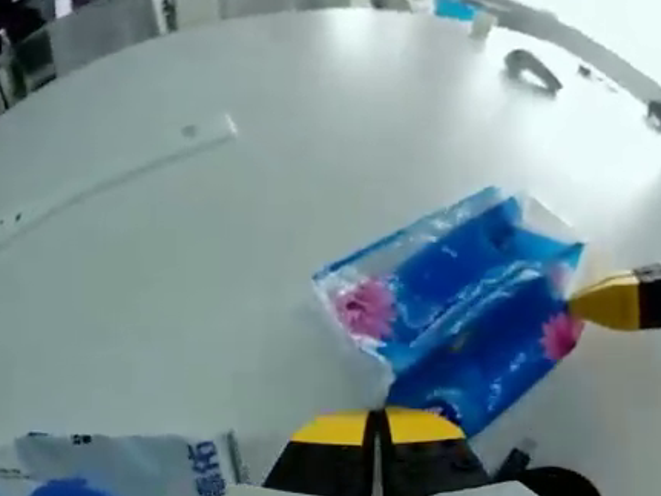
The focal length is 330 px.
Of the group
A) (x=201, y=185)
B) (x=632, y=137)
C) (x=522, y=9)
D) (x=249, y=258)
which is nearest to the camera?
(x=249, y=258)

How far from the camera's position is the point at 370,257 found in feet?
0.530

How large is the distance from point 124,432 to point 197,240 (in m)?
0.121

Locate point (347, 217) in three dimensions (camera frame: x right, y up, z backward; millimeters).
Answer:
(11, 20, -210)

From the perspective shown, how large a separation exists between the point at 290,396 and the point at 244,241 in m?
0.097

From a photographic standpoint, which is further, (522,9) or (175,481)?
(522,9)

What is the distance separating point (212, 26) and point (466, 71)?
550 millimetres

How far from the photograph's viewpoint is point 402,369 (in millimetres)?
124

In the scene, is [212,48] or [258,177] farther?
[212,48]

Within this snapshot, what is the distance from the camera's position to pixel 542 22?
4.581ft

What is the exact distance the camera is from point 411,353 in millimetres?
129

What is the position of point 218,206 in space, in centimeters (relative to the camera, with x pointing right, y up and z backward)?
(-7.7, 2.9, -21.2)

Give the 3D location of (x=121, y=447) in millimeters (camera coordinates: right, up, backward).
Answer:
(-96, -84, -102)

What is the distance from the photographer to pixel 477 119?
324mm

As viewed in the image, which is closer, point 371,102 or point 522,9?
point 371,102

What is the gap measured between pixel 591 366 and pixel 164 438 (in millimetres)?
237

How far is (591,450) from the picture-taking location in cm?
11.1

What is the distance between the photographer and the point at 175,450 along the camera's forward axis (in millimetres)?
106

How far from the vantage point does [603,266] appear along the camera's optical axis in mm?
197

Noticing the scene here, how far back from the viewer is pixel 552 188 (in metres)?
0.255

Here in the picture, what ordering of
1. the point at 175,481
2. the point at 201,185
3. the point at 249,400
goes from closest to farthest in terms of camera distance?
the point at 175,481 < the point at 249,400 < the point at 201,185

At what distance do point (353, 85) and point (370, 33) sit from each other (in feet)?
1.002

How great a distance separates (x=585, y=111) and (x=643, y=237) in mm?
365
